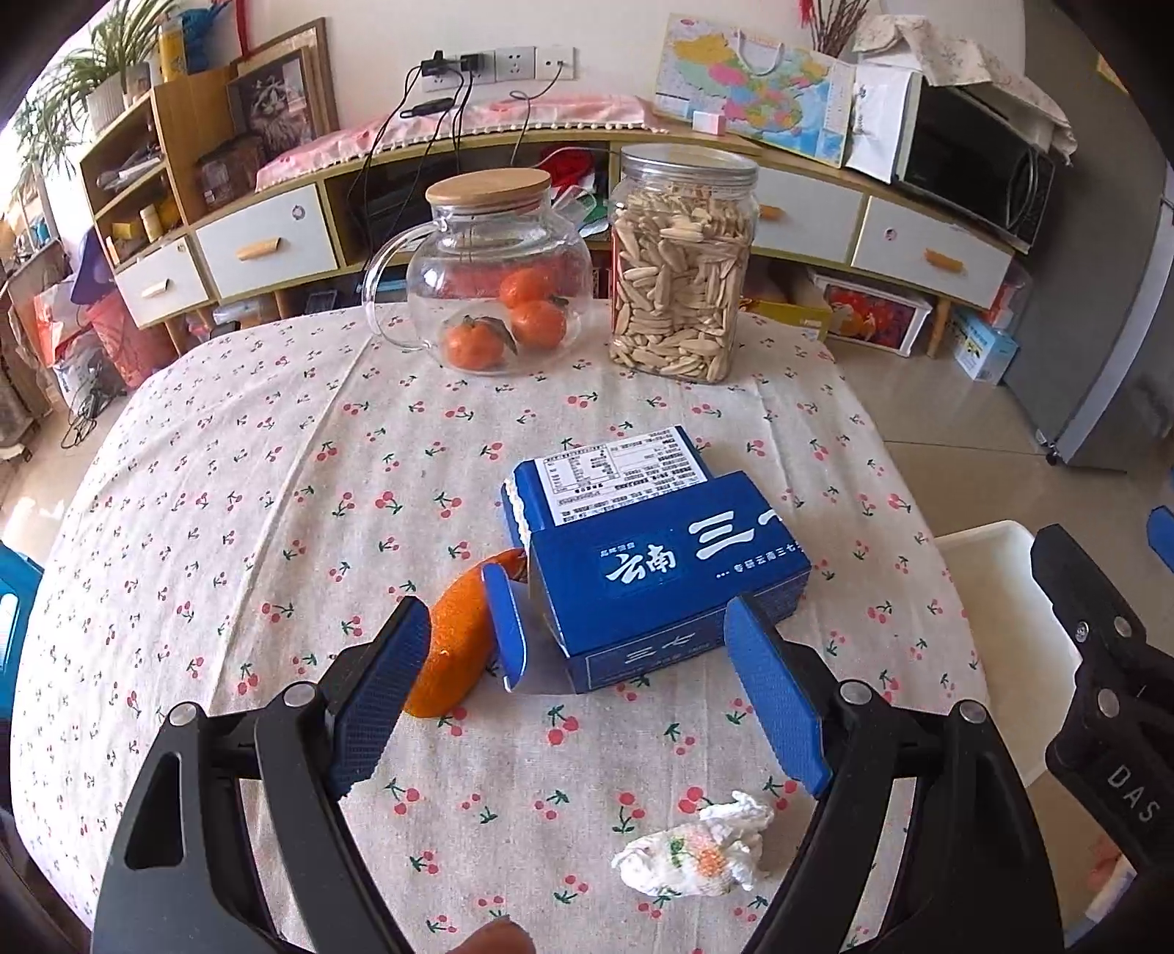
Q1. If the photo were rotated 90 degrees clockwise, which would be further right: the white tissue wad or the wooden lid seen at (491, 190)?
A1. the wooden lid

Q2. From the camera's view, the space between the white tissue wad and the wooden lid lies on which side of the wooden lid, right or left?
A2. right

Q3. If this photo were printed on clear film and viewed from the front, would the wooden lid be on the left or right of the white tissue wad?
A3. left

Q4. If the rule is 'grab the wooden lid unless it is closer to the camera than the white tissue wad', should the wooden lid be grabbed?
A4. yes

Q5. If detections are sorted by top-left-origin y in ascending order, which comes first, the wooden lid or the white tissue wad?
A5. the wooden lid

